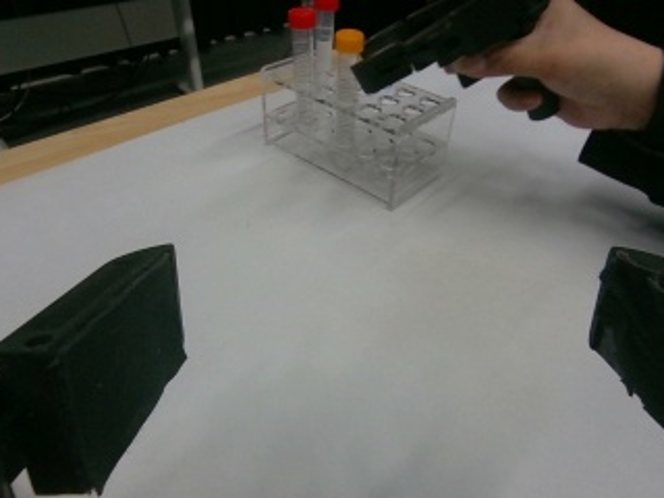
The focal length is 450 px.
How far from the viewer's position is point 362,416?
240 mm

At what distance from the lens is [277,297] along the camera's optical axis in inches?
11.81

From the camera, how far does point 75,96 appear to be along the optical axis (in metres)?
1.863

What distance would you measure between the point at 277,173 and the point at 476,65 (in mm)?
191

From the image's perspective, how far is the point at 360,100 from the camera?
36.5 cm

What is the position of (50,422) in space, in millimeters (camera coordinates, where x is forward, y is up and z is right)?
(62, -24, -38)

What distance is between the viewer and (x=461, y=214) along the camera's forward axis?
0.373 m

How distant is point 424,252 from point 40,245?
0.280 metres

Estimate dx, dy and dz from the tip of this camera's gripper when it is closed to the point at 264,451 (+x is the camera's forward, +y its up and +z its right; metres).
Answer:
(0.111, -0.093, -0.046)

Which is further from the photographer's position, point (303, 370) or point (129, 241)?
point (129, 241)

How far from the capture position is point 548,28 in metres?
0.279

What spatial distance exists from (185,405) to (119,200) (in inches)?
8.01

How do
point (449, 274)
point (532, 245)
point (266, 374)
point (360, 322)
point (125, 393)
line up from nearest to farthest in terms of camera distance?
point (125, 393), point (266, 374), point (360, 322), point (449, 274), point (532, 245)

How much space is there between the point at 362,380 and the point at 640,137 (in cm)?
25.9

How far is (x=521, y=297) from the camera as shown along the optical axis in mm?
306

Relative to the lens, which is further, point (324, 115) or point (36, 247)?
point (324, 115)

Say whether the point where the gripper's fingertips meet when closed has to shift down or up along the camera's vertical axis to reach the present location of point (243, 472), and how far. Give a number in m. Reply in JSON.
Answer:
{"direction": "down", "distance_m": 0.100}

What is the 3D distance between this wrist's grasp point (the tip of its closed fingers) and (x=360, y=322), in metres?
0.177

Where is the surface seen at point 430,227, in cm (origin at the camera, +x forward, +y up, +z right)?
(36.0, 1.7, 7.9)

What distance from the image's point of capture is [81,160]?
1.355 feet

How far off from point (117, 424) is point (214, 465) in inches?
6.56

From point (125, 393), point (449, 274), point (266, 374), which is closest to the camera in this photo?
point (125, 393)

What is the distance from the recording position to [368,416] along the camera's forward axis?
240 mm

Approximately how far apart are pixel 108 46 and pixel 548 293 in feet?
5.838

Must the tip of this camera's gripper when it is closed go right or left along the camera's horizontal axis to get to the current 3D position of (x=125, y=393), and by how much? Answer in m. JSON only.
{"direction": "left", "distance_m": 0.047}

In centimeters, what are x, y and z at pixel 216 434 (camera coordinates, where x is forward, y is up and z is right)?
(23.1, -9.5, -5.8)

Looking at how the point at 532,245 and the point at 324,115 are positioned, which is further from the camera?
the point at 324,115
